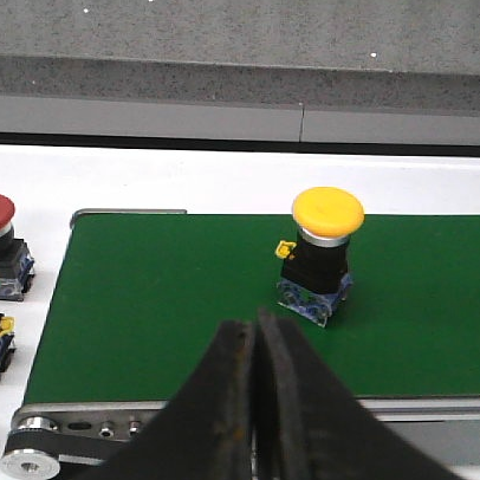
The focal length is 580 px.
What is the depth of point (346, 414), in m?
0.08
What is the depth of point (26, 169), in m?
0.56
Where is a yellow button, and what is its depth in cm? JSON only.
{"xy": [329, 212], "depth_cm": 30.2}
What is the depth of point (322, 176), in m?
0.57
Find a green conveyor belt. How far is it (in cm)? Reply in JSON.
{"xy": [468, 304], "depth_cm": 35.5}
